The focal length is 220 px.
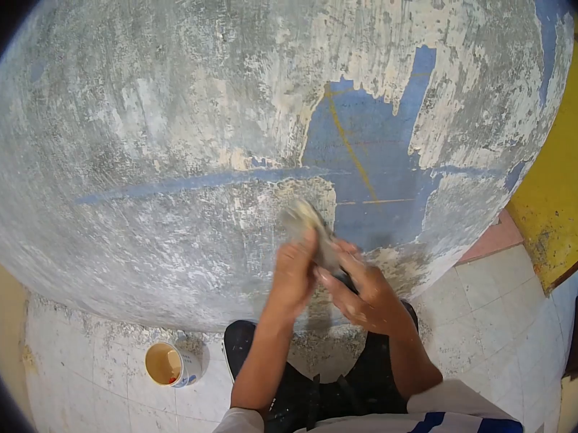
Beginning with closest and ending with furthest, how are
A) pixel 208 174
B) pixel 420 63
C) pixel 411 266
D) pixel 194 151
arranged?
1. pixel 420 63
2. pixel 194 151
3. pixel 208 174
4. pixel 411 266

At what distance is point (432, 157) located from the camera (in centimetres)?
22.6

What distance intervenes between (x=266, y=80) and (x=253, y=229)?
0.20m

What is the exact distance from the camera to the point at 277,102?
17.4 cm

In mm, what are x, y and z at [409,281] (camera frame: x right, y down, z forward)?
(337, 183, 542)

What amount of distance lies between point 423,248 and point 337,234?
0.22m

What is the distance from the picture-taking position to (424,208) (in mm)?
301

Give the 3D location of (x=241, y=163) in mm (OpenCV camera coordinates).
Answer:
(-50, -55, 222)

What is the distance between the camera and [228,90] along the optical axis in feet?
0.52

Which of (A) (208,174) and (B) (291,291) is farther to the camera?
(B) (291,291)

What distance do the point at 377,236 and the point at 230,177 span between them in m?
0.25

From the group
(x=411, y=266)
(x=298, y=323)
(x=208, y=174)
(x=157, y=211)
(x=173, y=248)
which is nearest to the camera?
(x=208, y=174)

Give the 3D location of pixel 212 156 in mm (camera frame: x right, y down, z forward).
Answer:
(-79, -61, 212)

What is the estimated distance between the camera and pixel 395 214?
30.8cm

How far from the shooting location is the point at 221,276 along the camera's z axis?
425 mm

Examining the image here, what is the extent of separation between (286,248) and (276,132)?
15.1 centimetres

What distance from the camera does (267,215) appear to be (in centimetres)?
29.0

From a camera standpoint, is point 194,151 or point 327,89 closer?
point 327,89

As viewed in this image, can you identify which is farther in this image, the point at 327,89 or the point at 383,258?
the point at 383,258

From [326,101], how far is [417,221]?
0.26 meters

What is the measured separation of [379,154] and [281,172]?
10.9 cm

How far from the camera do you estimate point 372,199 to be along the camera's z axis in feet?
0.92

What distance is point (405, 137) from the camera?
205 millimetres
